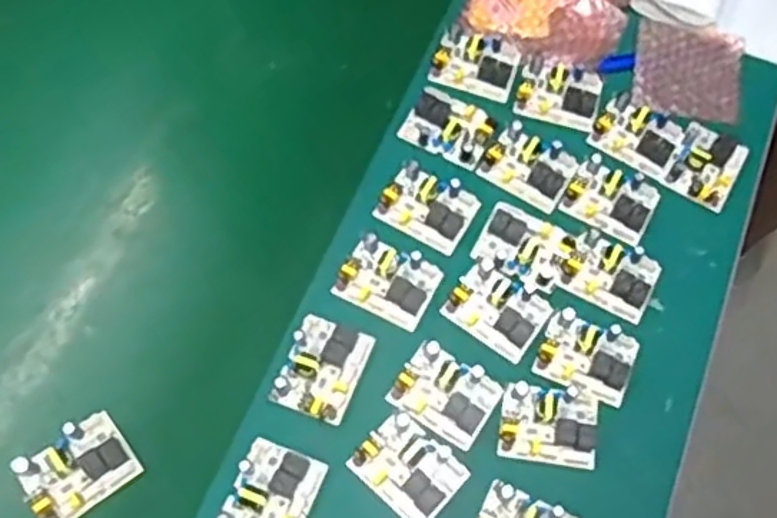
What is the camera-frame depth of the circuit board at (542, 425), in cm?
68.1
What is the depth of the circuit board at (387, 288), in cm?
72.0
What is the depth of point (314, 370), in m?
0.679
